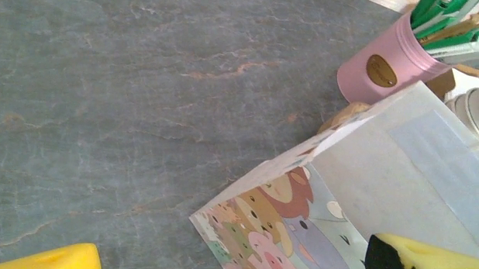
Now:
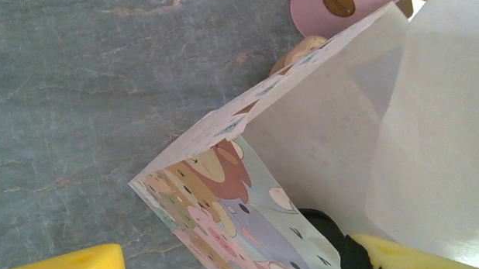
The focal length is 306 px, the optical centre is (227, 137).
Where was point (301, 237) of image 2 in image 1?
[348, 243]
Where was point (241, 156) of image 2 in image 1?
[308, 178]
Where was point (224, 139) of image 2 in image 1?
[297, 167]
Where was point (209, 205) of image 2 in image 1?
[272, 227]
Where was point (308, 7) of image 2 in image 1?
[353, 77]
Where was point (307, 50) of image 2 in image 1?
[352, 113]
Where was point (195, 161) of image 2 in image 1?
[269, 186]
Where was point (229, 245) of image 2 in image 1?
[282, 268]
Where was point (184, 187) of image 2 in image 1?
[252, 212]
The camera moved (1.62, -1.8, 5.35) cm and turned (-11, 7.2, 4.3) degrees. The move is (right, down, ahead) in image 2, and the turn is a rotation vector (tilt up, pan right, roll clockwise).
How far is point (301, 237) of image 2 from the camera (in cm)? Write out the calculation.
Same point in image 1: (348, 243)
Lens distortion: small
With the camera's turn undone = (348, 243) rotated by (11, -7.2, -4.3) degrees = (306, 171)
Disparity in y = 171 - 237 = -66 px
Pixels from centre = 171 - 137 = 34 px
Depth = (focal length * move down - pixels from centre * move ahead) / disparity = (306 * (-1.8) - 34 * 5.35) / (-66) = (-550.8 - 181.9) / (-66) = -732.7 / (-66) = 11.1 cm
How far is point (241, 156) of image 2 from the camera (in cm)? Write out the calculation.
Same point in image 1: (308, 178)
Lens distortion: small
With the camera's turn undone = (308, 178) rotated by (11, -7.2, -4.3) degrees = (268, 114)
Disparity in y = 114 - 156 = -42 px
Pixels from centre = 114 - 137 = -23 px
Depth = (focal length * move down - pixels from centre * move ahead) / disparity = (306 * (-1.8) - (-23) * 5.35) / (-42) = (-550.8 - (-123.05)) / (-42) = -427.75 / (-42) = 10.2 cm
